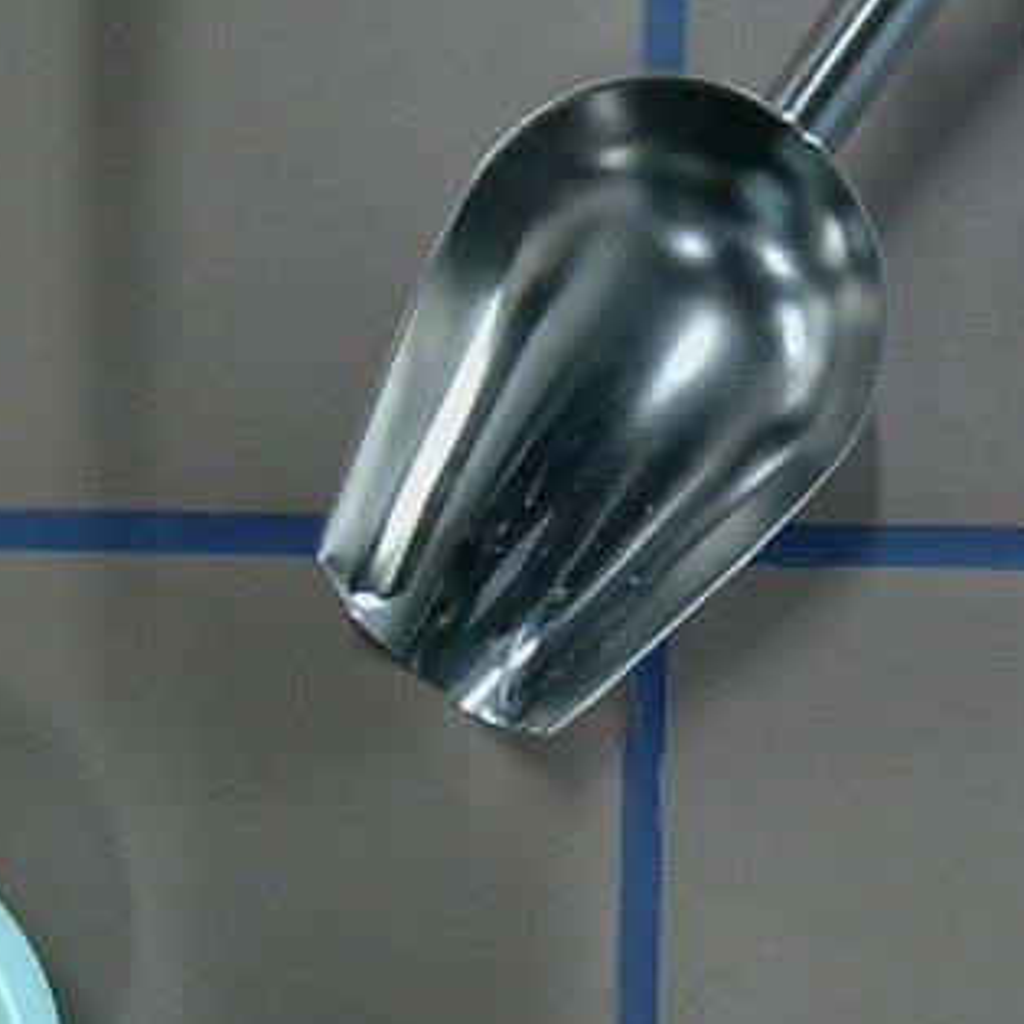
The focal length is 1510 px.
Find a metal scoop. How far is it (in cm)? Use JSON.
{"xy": [608, 539], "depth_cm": 33.7}
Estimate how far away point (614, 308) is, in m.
0.33
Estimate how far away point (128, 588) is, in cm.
36.3
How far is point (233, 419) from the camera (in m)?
0.36
